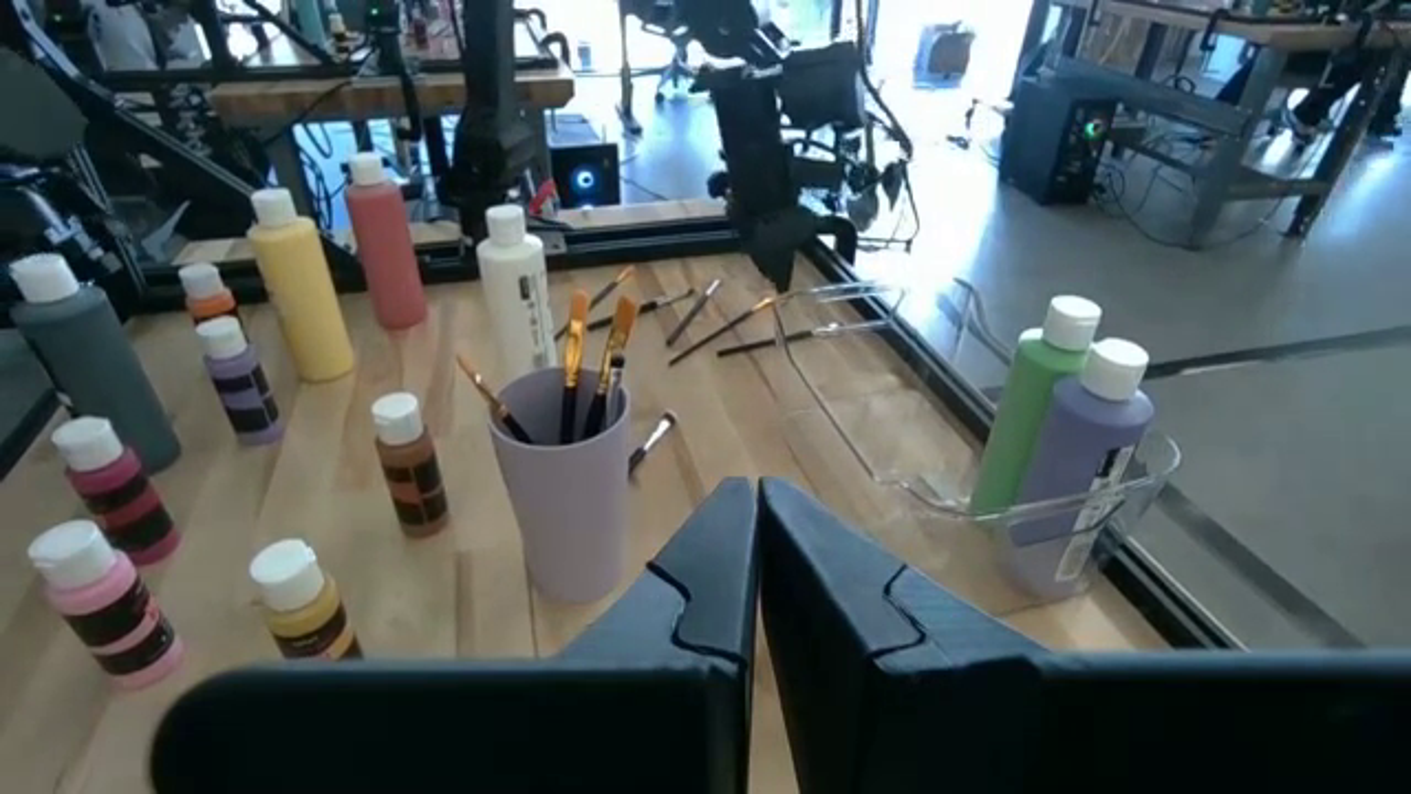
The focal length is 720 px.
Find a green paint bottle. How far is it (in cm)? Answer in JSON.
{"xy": [1050, 353], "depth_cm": 41.1}
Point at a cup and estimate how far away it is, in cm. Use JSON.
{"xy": [565, 481], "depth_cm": 37.0}
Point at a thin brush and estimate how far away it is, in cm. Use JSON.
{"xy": [625, 318], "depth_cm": 38.9}
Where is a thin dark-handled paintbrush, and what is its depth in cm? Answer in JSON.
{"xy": [580, 296], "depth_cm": 40.6}
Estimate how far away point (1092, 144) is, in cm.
319.5
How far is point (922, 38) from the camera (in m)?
4.78
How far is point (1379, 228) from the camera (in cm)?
314.1
